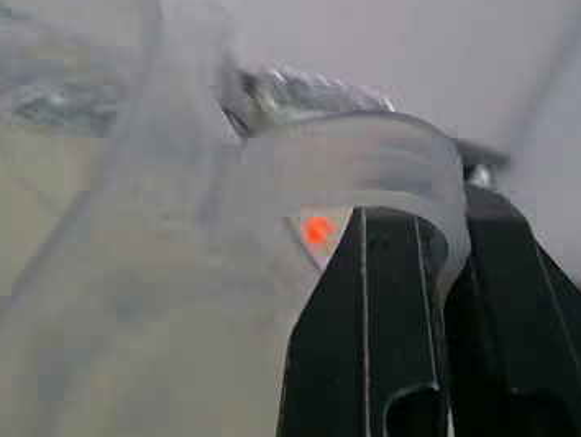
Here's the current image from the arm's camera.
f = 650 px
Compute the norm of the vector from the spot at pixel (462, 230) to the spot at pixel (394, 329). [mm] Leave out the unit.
18

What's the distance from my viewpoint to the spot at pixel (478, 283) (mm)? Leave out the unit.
69

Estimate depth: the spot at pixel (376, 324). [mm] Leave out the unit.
64

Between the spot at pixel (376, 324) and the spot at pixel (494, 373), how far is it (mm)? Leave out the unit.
12

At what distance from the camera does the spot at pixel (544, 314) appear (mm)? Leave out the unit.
66

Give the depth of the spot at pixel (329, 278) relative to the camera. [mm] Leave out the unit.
71

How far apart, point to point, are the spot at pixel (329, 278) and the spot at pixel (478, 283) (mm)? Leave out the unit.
16

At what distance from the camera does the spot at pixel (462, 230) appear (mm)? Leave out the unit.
76

